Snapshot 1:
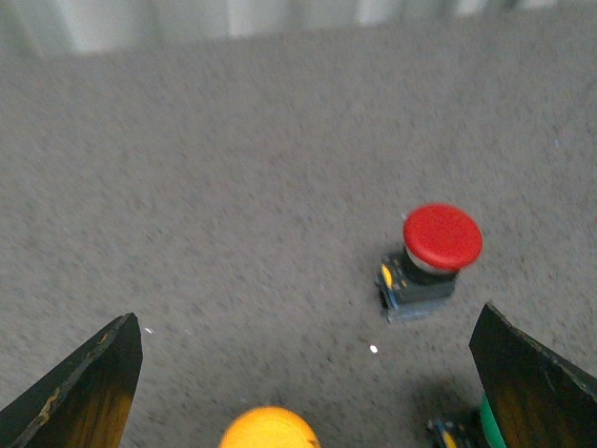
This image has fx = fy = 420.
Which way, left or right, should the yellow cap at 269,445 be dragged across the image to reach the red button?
right
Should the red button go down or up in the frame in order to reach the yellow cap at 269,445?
down
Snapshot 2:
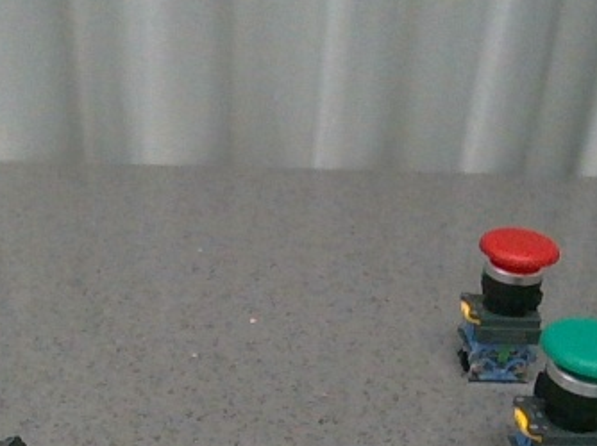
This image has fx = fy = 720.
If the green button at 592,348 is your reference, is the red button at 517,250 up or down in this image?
up
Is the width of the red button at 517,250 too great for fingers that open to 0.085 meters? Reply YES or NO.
NO
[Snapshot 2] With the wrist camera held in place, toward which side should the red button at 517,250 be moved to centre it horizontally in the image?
left
